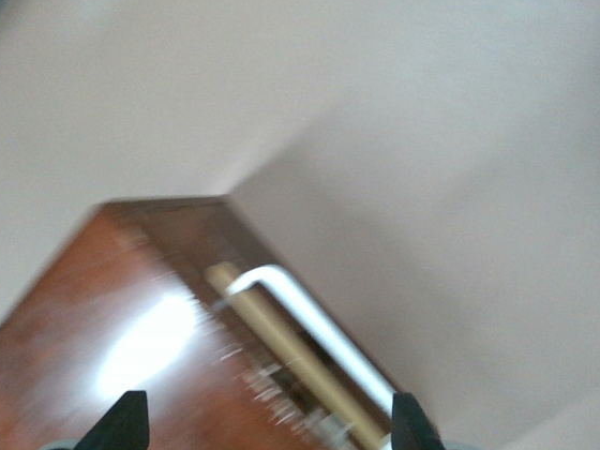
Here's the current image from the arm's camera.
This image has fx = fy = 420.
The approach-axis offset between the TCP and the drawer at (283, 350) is 126 mm.
